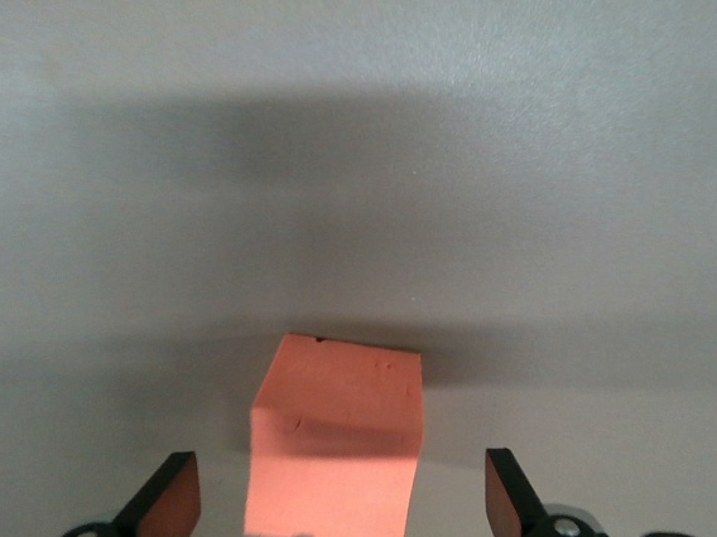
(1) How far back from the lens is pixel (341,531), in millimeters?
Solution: 181
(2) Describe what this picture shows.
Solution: An orange block with a few small nicks sits on a plain grey surface between the open black fingers of a gripper, with soft shadows around it.
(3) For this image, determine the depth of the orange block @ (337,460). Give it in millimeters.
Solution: 173
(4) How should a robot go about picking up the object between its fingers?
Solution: Line the fingers up with two opposite sides of the block and close them gently, in case it is soft.
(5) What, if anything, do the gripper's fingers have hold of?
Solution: The gripper isn't holding anything; its fingers are open.
